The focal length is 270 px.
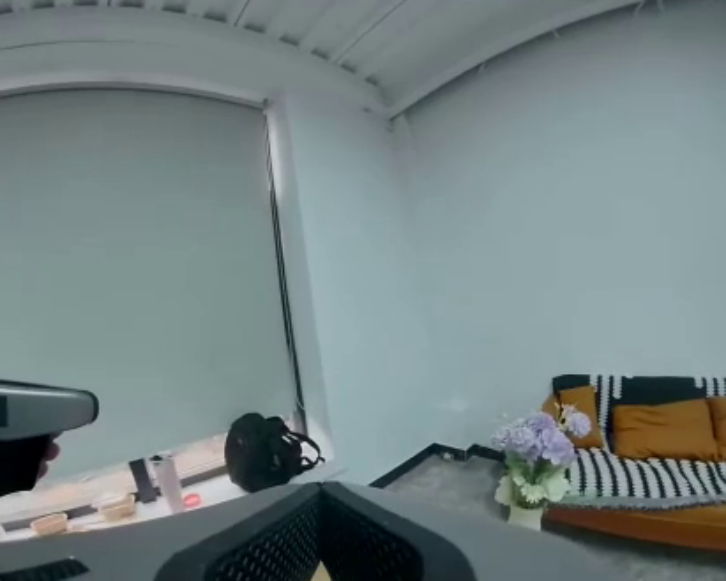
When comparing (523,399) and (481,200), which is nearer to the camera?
(523,399)

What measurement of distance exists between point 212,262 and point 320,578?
4.420 feet

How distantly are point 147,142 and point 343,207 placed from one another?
3.650ft

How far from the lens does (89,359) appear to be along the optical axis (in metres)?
0.737

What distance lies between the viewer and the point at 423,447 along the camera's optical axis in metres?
1.729

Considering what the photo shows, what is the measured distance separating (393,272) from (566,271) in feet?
3.373

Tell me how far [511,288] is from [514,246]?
258 millimetres

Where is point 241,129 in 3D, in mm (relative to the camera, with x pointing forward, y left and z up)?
(1468, 693, 1007)

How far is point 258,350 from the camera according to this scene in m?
1.295

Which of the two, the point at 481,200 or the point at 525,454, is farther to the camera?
the point at 481,200

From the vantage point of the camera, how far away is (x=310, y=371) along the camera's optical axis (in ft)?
4.411

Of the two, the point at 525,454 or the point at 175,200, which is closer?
the point at 525,454

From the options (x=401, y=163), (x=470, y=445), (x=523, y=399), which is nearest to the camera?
(x=523, y=399)

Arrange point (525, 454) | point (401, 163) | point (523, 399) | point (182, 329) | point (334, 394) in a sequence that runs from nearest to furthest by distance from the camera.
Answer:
point (525, 454)
point (182, 329)
point (334, 394)
point (523, 399)
point (401, 163)

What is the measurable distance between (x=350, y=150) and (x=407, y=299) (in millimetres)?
1048

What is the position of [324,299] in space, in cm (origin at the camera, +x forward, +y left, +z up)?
(135.6, 19.6, -4.2)

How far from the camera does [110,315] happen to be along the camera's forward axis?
2.759 feet

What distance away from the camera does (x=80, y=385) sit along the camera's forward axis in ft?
2.240

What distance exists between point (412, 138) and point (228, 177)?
4.726ft

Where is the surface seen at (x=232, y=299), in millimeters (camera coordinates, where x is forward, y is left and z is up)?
(1255, 653, -26)

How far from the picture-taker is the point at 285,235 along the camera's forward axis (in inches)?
57.89

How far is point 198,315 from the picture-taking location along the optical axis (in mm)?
1119

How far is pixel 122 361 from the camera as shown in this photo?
0.836 m
